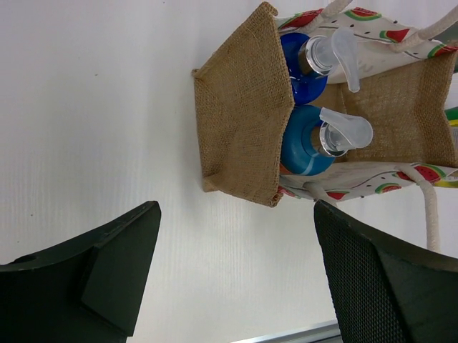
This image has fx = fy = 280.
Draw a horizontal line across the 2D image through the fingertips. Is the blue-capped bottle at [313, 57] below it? No.
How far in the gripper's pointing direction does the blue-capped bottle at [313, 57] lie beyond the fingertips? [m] That'd be 0.096 m.
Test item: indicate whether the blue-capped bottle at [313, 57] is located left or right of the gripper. right
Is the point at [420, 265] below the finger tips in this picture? Yes.
